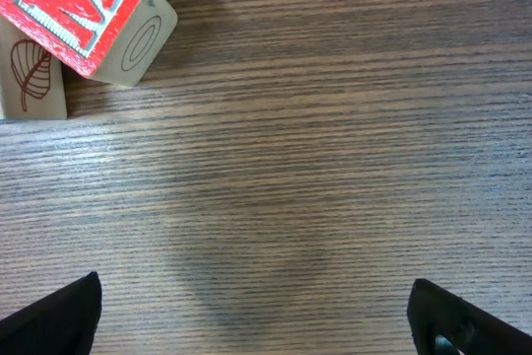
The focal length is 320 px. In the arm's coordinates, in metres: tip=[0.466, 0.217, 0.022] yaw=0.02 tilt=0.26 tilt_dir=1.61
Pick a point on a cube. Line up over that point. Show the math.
Cube: at (105, 35)
Going straight down, the gripper lands at: (255, 252)
Gap right in the image ≈ -0.038 m
Gap up in the image ≈ 0.072 m
Image right, in the arm's axes = (cos(yaw), sin(yaw)) = (cos(0.02), sin(0.02)) = (1.000, 0.020)
Image up, in the arm's axes = (-sin(yaw), cos(yaw)) = (-0.020, 1.000)
Move = gap right × image right + gap up × image up = -0.038 × (1.000, 0.020) + 0.072 × (-0.020, 1.000) = (-0.039, 0.071) m
Target = tip + move = (0.466, 0.217) + (-0.039, 0.071) = (0.427, 0.288) m
Distance to move = √((-0.039)² + 0.071²) = 0.081 m
Lined up already (within 0.02 m)? 0.081 ≥ 0.02, so no
